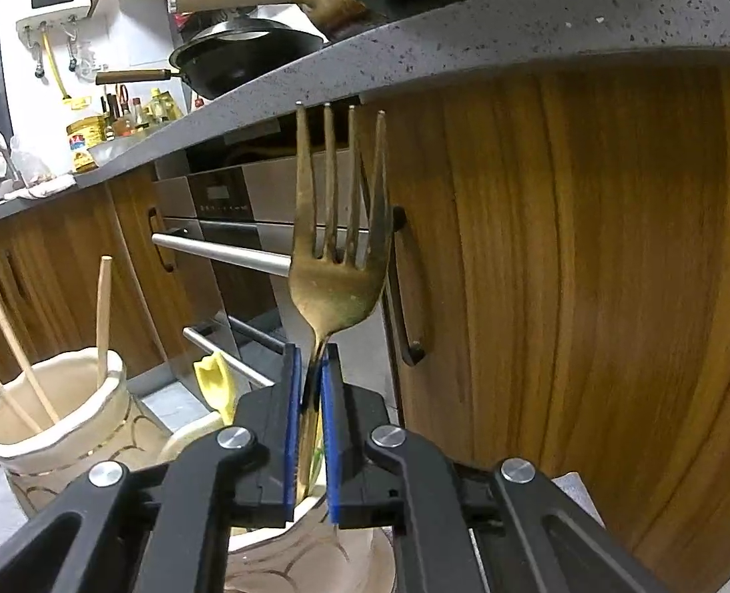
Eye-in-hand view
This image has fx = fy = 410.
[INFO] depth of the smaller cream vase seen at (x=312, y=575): 12.8 centimeters
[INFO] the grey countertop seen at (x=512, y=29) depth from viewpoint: 18.4 centimeters
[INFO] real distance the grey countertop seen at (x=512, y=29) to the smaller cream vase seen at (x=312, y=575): 27.8 centimeters
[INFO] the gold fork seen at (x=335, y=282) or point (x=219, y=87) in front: the gold fork seen at (x=335, y=282)
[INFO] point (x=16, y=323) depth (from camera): 89.9 centimeters
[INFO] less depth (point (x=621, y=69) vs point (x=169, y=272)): point (x=621, y=69)
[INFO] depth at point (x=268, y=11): 103.6 centimeters
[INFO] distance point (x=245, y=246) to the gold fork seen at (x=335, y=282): 45.4 centimeters
